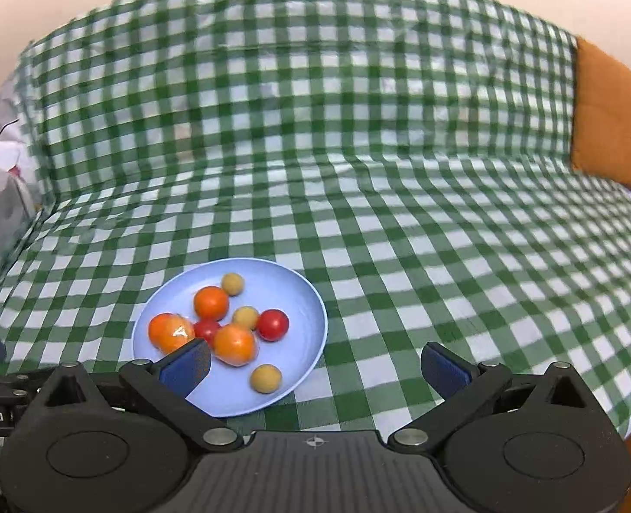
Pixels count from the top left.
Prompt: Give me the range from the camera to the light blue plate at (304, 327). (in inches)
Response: around 12.7 inches

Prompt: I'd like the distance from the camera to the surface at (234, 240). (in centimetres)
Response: around 44.8 centimetres

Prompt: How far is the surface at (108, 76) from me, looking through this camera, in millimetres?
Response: around 496 millimetres

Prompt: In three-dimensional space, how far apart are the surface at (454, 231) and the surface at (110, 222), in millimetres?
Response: around 570 millimetres

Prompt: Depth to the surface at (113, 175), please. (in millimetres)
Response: around 592 millimetres

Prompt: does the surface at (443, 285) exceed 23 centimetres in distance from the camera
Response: yes

